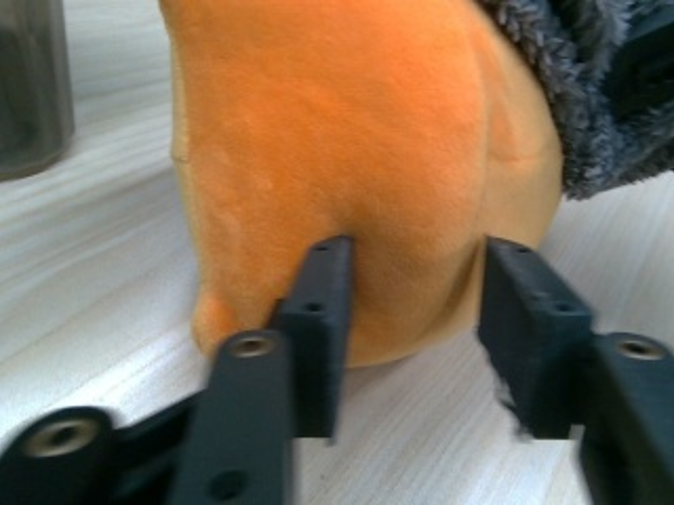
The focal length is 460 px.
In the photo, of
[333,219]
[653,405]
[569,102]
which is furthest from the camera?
[569,102]

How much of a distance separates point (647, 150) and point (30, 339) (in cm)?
19.5

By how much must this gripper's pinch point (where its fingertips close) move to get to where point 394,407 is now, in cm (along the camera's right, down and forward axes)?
(-0.1, 4.4, 3.9)

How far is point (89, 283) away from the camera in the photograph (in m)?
0.158

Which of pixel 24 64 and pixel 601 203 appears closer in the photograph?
pixel 24 64

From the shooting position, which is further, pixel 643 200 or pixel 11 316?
pixel 643 200

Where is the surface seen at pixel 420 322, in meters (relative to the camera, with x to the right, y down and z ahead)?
(0.019, 0.016, 0.103)

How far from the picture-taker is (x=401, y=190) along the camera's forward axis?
10.4cm

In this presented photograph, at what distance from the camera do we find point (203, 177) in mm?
114

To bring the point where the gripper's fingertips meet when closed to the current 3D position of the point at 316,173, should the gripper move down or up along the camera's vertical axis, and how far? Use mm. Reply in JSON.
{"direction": "up", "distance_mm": 25}

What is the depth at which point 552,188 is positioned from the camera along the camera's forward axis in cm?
13.6

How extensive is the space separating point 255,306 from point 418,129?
54mm

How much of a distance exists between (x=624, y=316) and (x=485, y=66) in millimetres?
158

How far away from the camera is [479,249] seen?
0.342 ft

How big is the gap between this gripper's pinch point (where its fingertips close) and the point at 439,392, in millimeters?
64

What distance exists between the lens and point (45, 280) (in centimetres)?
15.6

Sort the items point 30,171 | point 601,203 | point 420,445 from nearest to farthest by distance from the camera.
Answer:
point 420,445 < point 30,171 < point 601,203

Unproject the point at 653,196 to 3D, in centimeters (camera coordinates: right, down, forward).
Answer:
(21.6, -3.8, 29.1)

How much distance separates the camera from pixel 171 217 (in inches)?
7.26

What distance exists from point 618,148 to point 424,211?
0.075 metres

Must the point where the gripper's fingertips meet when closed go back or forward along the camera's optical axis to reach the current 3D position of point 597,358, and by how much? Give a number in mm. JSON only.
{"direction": "back", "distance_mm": 49}

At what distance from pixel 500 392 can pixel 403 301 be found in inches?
3.44

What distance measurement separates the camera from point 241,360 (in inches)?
2.64

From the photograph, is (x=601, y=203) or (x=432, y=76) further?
(x=601, y=203)

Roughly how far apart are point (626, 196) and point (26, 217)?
1.048 ft

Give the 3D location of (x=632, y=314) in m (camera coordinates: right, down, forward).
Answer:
(0.143, 0.030, 0.208)

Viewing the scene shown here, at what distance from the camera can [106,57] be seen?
24.7 centimetres
